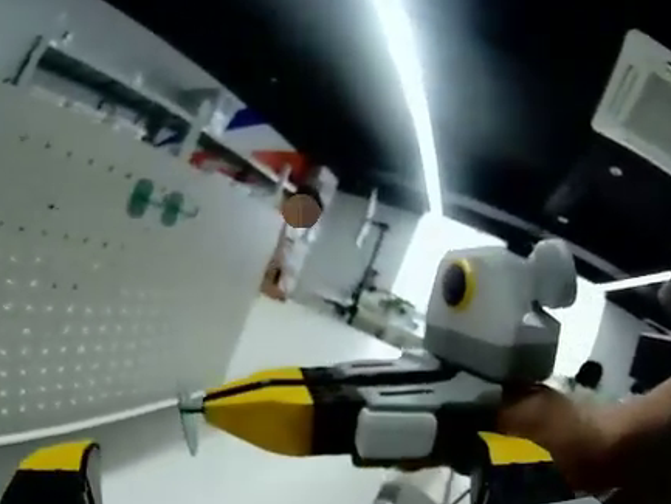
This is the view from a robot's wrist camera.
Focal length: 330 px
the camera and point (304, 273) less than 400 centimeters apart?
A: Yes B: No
B

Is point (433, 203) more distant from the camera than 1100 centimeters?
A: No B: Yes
A

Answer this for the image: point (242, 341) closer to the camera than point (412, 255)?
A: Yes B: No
A

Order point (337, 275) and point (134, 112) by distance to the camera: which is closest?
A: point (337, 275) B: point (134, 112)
B

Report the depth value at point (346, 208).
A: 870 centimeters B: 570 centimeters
B

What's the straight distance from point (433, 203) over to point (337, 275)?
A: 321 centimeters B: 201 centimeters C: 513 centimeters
B

